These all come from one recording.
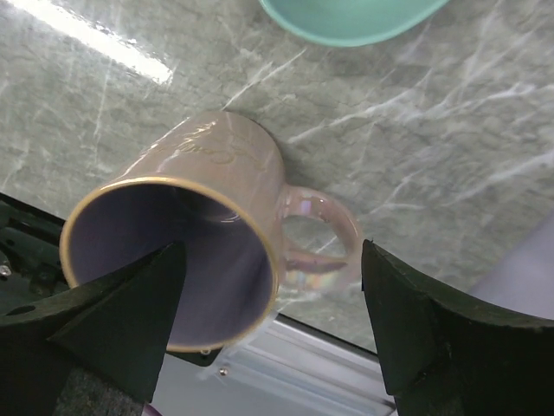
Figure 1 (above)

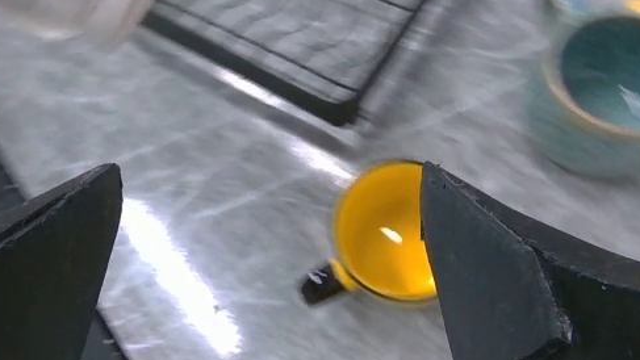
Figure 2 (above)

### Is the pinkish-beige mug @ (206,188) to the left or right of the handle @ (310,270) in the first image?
Left

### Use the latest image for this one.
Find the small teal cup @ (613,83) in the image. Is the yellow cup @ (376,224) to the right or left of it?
Left

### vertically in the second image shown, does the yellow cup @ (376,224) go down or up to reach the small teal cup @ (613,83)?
Up

